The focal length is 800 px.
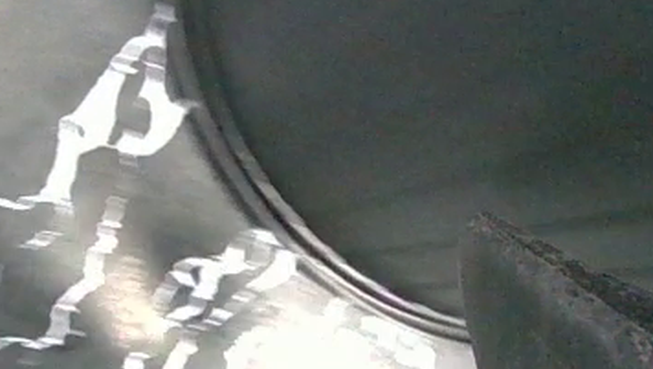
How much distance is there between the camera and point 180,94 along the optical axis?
238 millimetres

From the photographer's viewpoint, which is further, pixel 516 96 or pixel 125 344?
pixel 125 344

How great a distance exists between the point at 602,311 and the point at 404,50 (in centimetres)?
7.4

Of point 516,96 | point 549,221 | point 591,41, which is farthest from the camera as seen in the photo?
point 549,221

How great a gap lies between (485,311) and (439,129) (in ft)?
0.144

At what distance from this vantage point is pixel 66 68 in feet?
0.747

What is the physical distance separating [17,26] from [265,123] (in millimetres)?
80

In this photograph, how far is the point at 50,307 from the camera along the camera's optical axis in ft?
0.721

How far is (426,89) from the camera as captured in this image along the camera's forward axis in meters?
0.162

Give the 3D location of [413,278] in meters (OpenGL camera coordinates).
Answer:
(0.024, -0.026, -0.233)

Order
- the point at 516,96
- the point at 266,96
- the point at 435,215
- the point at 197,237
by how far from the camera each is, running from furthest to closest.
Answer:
the point at 197,237 → the point at 266,96 → the point at 435,215 → the point at 516,96

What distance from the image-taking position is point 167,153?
235mm

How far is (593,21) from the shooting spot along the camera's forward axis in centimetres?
12.2

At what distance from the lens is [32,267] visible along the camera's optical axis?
219 mm

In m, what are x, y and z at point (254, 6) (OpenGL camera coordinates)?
(-0.019, 0.046, -0.204)

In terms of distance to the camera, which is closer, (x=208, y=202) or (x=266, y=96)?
(x=266, y=96)

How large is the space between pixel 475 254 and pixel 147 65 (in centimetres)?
13.2

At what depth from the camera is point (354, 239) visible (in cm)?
22.9

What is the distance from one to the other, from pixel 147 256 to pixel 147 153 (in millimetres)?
30

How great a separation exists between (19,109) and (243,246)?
78 mm

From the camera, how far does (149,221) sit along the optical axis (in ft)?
0.759

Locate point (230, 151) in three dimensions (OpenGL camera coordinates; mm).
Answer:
(-29, 10, -238)

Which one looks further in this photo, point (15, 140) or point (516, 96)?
point (15, 140)
